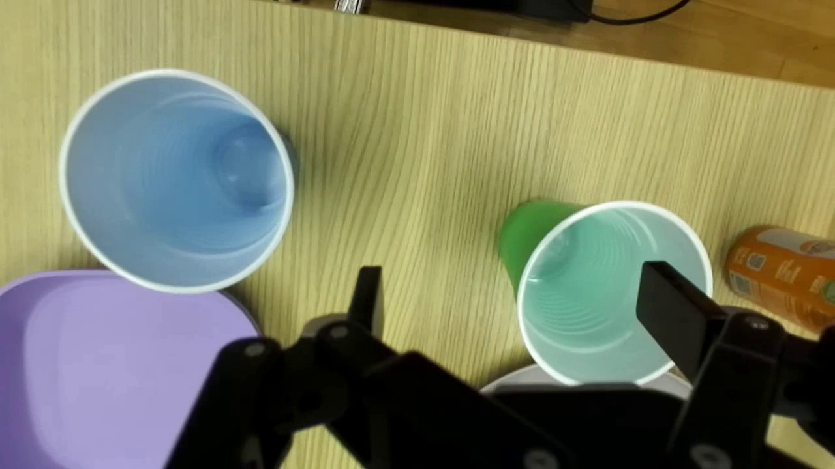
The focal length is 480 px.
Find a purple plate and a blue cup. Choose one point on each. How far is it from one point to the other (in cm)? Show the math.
Purple plate: at (124, 371), depth ≈ 33.6 cm
Blue cup: at (177, 182), depth ≈ 26.9 cm
Offset in the image plane ≈ 14.4 cm
Depth offset = 33.6 - 26.9 = 6.7 cm
Distance = sqrt(offset in the image plane^2 + depth offset^2) = sqrt(14.4^2 + 6.7^2) = 15.9 cm
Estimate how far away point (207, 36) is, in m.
0.296
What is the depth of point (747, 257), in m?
0.322
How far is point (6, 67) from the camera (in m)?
0.296
